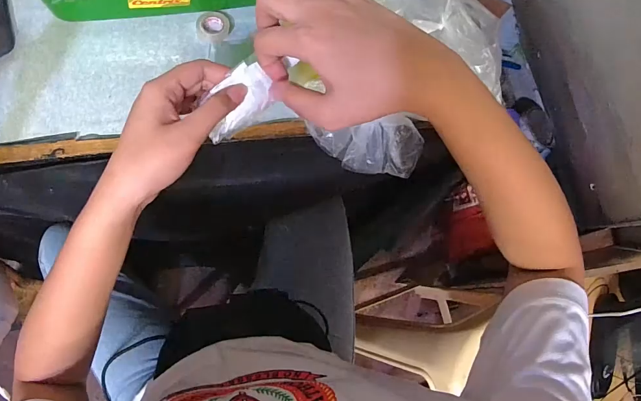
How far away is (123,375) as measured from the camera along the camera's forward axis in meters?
0.50

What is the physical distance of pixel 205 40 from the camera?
1.435ft

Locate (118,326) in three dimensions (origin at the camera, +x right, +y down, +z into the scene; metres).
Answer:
(-0.300, 0.199, 0.527)

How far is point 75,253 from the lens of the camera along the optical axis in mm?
257

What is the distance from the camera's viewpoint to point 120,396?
500mm

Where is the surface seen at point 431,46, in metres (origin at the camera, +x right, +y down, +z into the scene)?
(0.073, -0.096, 0.235)

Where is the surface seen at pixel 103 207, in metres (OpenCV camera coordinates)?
(-0.154, 0.008, 0.254)

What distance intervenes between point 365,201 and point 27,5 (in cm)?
75.6

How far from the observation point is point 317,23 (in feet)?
0.76

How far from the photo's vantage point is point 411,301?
1.24 metres

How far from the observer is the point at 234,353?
1.354 ft

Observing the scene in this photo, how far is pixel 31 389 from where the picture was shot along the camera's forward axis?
0.27 m

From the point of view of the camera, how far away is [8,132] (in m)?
0.35
